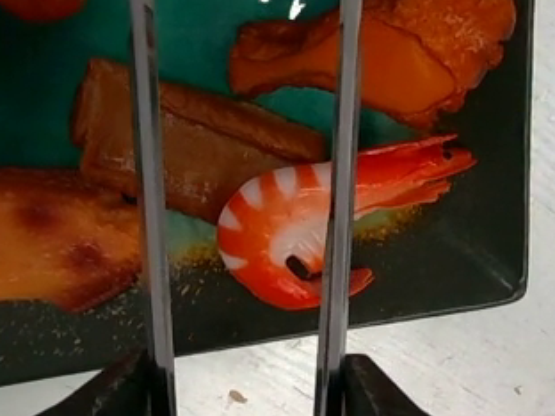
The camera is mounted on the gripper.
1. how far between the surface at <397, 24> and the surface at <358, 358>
8.3cm
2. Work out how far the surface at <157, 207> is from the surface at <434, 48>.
8.3cm
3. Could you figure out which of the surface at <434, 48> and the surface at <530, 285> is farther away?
the surface at <530, 285>
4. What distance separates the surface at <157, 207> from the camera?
19.3cm
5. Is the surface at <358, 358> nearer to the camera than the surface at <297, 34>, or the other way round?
the surface at <358, 358>
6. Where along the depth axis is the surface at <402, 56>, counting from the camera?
17.4cm
